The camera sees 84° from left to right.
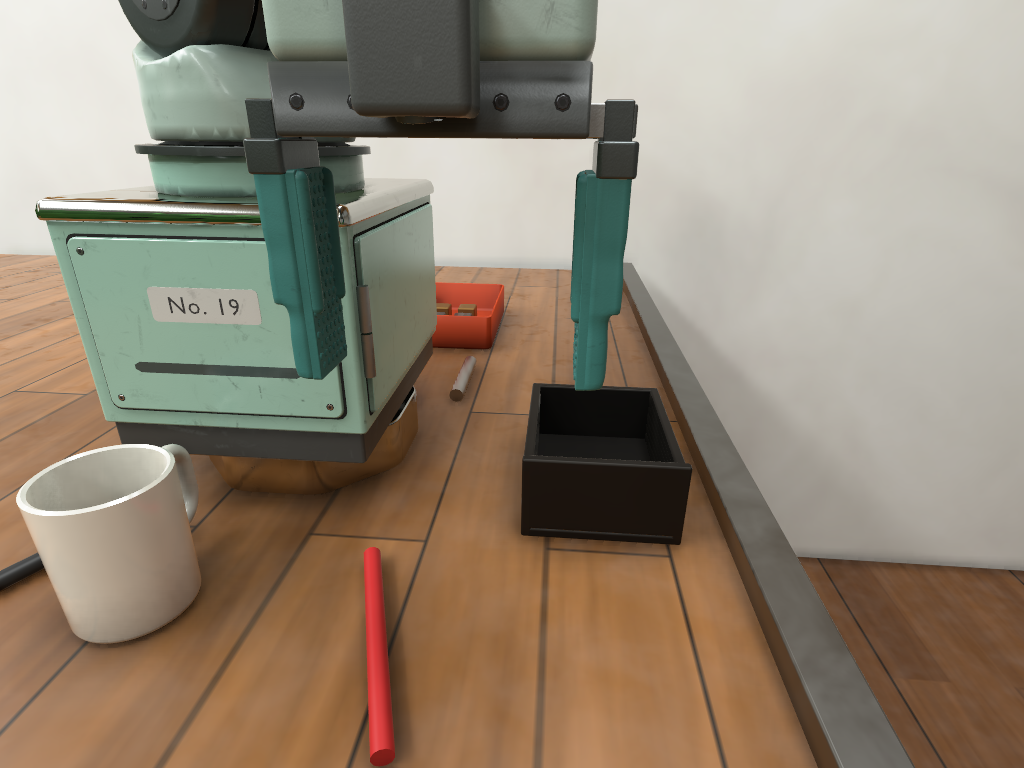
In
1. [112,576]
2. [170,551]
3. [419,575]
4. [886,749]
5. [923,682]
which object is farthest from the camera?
[923,682]

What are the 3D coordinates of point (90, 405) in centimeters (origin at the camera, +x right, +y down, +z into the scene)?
(-47.0, 2.4, 63.7)

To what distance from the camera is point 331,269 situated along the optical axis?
0.220m

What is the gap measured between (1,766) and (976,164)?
1.688m

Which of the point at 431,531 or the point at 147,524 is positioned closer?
the point at 147,524

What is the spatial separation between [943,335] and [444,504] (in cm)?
142.6

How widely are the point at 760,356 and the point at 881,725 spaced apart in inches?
49.33

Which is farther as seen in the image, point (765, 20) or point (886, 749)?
point (765, 20)

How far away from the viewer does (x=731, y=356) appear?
4.691ft

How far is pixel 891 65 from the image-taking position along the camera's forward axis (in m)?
1.163

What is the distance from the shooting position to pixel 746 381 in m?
1.452

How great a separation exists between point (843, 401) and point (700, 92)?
833mm

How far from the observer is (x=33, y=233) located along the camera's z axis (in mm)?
1455

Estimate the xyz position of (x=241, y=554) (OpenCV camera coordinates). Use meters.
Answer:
(-0.195, 0.123, 0.412)

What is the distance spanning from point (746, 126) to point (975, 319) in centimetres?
72.2

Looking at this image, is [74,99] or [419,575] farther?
[74,99]

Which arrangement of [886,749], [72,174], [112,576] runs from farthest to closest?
[72,174]
[112,576]
[886,749]

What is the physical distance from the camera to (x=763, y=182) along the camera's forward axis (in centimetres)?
126.8

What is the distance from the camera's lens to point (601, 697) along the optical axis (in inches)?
12.17

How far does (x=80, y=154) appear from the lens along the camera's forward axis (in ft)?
4.486

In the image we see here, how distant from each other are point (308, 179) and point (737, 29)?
1.281 meters

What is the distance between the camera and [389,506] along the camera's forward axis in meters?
0.468

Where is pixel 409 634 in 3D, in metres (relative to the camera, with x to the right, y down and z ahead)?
(-0.062, 0.152, 0.347)
